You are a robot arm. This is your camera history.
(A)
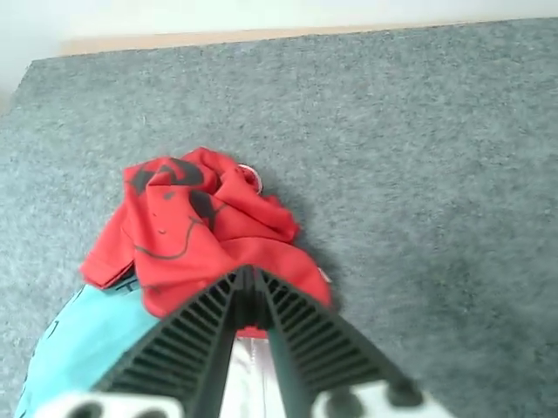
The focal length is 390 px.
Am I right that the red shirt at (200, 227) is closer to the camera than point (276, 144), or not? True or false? True.
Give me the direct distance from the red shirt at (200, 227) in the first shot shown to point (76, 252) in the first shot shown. Somewhere around 19.2 cm.
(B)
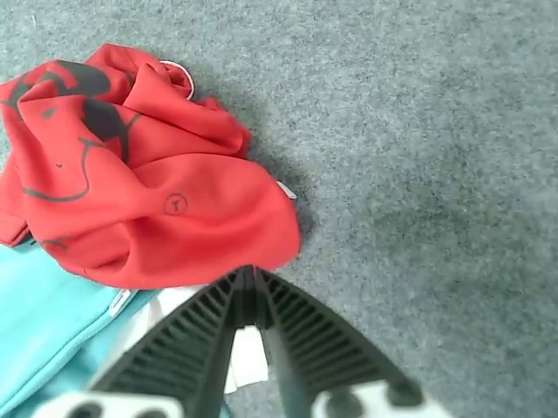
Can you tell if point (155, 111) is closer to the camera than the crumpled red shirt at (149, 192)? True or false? False.
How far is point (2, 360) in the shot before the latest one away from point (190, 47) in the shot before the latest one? That's roughly 37.9 cm.
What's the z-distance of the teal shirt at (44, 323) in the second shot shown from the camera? It's roughly 19.9 cm from the lens.
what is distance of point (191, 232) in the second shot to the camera 20.2 cm from the camera.
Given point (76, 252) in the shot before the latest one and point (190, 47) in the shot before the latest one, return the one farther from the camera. Point (190, 47) in the shot before the latest one is farther.
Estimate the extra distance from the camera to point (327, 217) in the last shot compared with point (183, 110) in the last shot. I'd say 3.8 cm.
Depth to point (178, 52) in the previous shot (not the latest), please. I'd estimate 47.6 cm.
